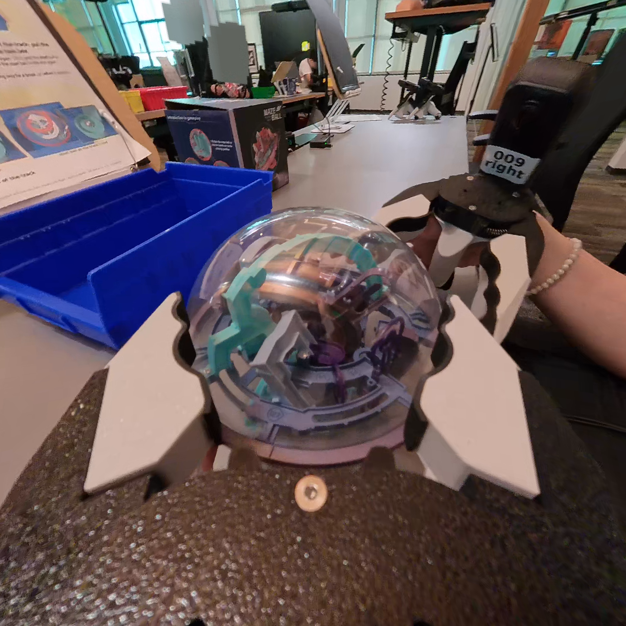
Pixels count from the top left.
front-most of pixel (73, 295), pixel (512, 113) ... pixel (512, 113)
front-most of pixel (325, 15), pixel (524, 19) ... pixel (325, 15)
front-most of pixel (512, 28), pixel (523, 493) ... pixel (523, 493)
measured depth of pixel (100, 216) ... 37.3 centimeters
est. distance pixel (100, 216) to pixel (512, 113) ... 48.0 centimeters
